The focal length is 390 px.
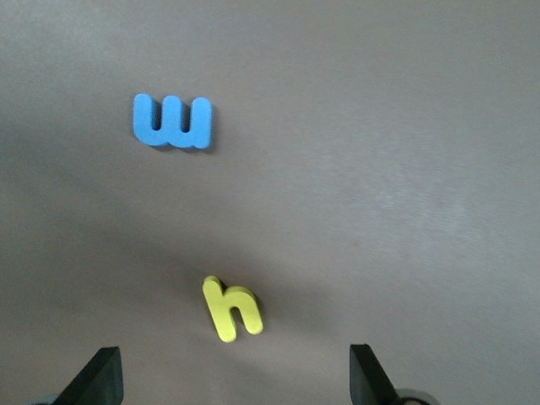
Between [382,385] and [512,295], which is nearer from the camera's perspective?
[382,385]

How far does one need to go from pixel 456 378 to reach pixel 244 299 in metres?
0.13

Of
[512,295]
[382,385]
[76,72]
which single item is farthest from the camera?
[512,295]

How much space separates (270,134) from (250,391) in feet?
0.45

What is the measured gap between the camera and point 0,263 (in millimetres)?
195

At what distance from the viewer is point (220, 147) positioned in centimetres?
19.5

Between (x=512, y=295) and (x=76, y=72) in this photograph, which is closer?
(x=76, y=72)

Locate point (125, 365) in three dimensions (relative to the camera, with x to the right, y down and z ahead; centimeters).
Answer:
(-7.8, 8.8, 20.3)

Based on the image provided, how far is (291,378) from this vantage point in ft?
0.68

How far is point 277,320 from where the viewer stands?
205mm

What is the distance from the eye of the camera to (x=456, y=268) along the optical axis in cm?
20.6

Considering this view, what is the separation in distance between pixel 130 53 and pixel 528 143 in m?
0.21

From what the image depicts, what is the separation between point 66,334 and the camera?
0.657 feet

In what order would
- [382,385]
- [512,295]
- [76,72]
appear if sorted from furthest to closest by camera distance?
[512,295] → [76,72] → [382,385]

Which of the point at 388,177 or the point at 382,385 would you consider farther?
the point at 388,177

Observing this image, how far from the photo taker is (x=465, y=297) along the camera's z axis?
0.21 metres

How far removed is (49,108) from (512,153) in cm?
23.6

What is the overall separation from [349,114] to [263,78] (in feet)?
0.15

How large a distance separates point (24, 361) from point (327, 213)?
179mm

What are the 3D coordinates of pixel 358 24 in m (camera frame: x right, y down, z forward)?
(0.043, -0.088, 0.192)

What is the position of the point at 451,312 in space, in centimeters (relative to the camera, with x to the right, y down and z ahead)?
(9.8, 5.9, 20.8)

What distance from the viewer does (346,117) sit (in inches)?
7.73

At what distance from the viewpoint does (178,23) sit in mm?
188
